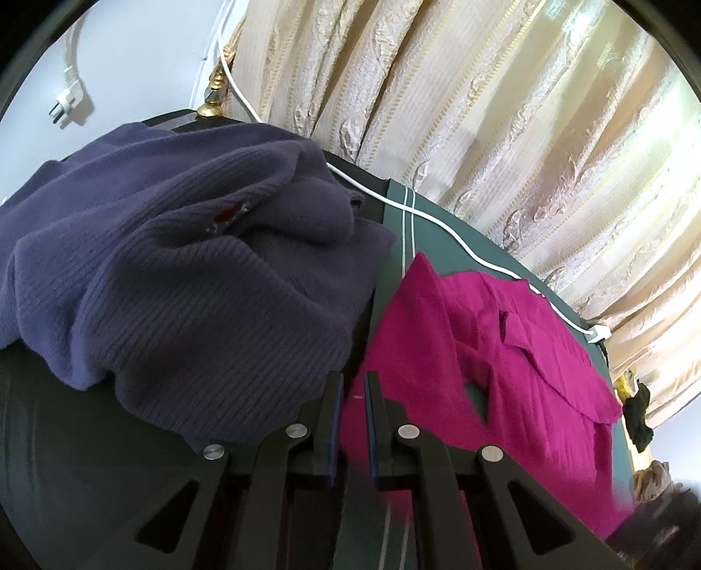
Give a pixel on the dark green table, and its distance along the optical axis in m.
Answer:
(443,237), 0.378 m

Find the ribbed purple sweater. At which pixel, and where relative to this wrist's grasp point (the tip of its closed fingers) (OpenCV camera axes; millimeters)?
(175,281), offset (-86, -46, -20)

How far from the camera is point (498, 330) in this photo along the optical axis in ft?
0.92

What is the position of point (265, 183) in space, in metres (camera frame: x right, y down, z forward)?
(-0.059, -0.081, 0.164)

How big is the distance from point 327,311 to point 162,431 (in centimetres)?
12.7

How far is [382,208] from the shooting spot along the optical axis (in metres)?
0.35

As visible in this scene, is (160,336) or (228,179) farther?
(228,179)

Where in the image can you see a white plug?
(66, 103)

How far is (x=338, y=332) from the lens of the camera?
175 mm

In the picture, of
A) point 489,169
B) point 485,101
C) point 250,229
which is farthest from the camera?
point 489,169

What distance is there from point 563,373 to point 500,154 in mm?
360

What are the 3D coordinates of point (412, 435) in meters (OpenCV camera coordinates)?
(0.018, 0.039, 0.073)

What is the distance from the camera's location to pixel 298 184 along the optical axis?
8.15 inches

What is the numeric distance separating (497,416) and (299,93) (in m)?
0.50

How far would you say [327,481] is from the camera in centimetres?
6.0

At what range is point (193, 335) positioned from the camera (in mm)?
114

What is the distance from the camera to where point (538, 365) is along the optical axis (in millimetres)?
268

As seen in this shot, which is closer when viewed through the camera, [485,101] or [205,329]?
[205,329]

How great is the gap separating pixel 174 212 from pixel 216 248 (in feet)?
0.11

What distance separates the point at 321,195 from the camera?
0.22 meters

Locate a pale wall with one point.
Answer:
(145, 57)
